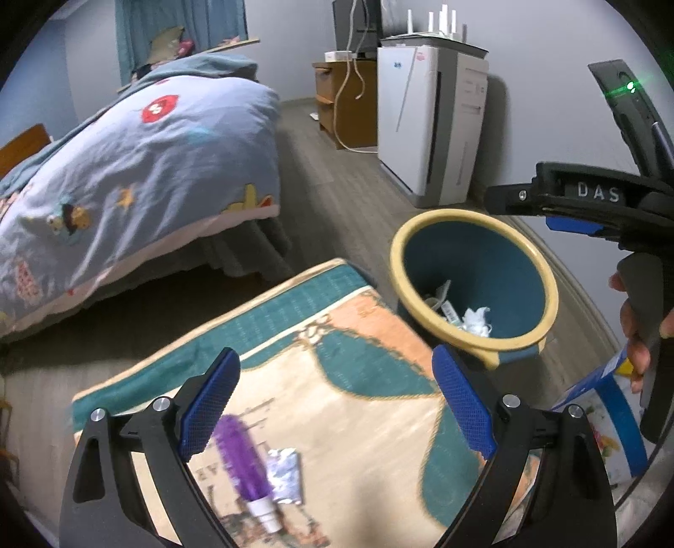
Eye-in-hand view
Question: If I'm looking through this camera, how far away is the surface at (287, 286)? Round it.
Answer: ~34 cm

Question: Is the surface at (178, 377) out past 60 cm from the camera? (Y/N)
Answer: N

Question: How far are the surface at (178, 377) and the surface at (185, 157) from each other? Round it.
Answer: ~31 cm

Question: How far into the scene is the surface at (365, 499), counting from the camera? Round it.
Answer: ~17 cm

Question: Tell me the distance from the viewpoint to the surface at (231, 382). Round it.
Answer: ~10 cm

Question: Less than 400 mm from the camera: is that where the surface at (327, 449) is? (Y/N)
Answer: Y

